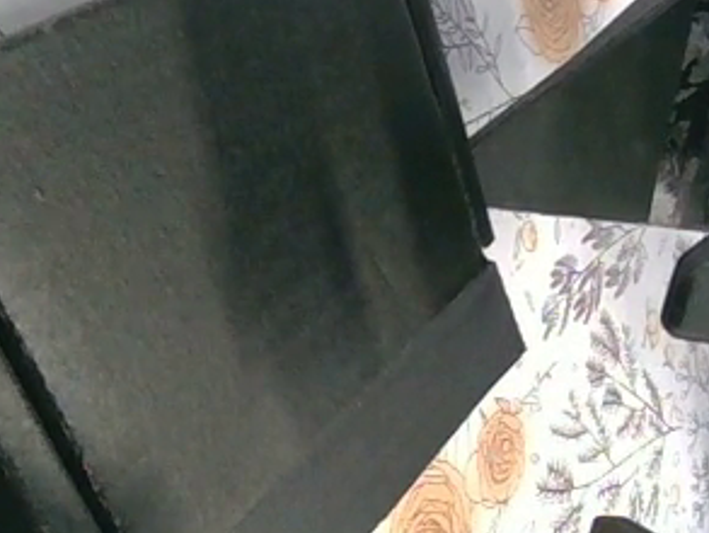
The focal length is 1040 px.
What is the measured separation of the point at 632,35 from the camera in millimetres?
243

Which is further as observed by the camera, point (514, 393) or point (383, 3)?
point (514, 393)

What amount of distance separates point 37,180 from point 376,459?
0.285ft

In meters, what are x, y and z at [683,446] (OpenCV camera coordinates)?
(0.128, 0.071, 0.407)

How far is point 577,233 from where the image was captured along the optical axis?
13.26 inches

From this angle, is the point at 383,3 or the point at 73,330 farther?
the point at 383,3

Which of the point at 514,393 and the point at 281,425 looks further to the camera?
the point at 514,393

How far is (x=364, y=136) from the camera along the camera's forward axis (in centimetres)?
20.0

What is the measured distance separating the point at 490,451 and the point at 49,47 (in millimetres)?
181

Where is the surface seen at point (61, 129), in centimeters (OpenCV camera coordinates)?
(-4.0, -1.8, 14.3)

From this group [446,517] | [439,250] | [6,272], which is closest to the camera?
[6,272]

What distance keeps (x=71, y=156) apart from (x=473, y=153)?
116 mm

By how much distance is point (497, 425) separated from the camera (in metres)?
0.289

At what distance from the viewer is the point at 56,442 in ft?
0.457

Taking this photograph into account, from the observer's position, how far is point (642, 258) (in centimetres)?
38.1

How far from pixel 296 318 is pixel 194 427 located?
3.0 centimetres

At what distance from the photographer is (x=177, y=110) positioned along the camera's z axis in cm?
16.1

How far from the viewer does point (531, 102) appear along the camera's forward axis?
0.241m

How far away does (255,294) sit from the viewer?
171 millimetres

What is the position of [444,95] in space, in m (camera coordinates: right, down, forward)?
(0.018, -0.035, 0.225)

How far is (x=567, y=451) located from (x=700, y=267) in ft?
0.579

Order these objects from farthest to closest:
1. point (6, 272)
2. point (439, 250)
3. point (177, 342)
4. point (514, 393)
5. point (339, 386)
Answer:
point (514, 393) > point (439, 250) > point (339, 386) > point (177, 342) > point (6, 272)

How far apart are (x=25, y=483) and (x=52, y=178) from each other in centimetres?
4.1
